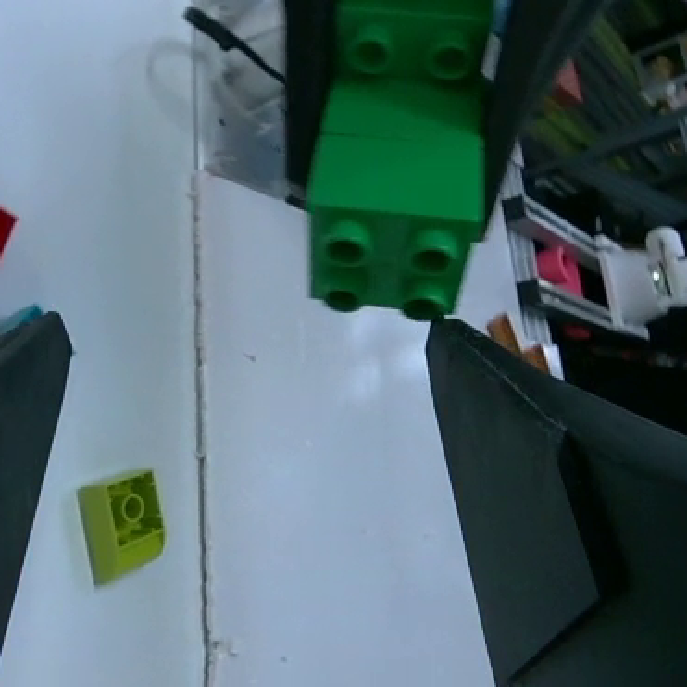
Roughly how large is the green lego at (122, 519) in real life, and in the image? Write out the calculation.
Physical size ≈ 4.4 cm
Edge pixels: (114, 478), (132, 569)
Size in the image = √((132 − 114)² + (569 − 478)²) = 93 px
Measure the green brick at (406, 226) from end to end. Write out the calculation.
Physical size ≈ 3.2 cm
Edge pixels: (312, 229), (484, 224)
Size in the image = √((484 − 312)² + (229 − 224)²) = 172 px
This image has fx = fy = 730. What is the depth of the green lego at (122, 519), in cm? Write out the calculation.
Distance from the camera = focal length × physical size / size in the image = 730 × 4.4 / 93 = 34.5 cm
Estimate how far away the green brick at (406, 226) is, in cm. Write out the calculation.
Distance from the camera = focal length × physical size / size in the image = 730 × 3.2 / 172 = 13.6 cm
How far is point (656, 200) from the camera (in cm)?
272.3
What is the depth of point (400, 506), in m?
0.554
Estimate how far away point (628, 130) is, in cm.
319.4
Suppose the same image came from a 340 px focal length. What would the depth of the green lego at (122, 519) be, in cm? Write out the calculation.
Distance from the camera = focal length × physical size / size in the image = 340 × 4.4 / 93 = 16.1 cm
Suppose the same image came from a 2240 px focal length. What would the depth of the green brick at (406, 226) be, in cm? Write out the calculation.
Distance from the camera = focal length × physical size / size in the image = 2240 × 3.2 / 172 = 41.7 cm
